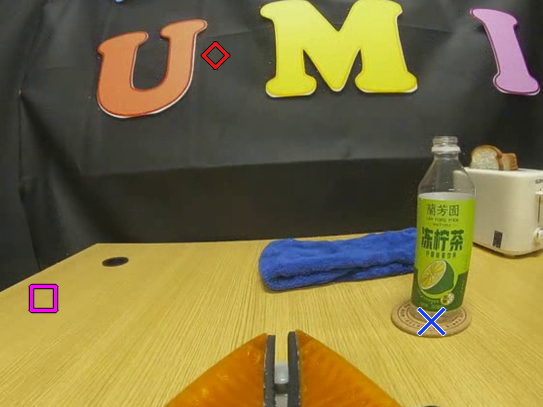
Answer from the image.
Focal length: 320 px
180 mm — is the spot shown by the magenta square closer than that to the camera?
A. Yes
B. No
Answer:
B
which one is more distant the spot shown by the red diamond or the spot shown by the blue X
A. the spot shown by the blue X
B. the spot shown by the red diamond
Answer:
B
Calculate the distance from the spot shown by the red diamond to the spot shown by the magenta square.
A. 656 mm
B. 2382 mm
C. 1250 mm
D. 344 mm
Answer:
A
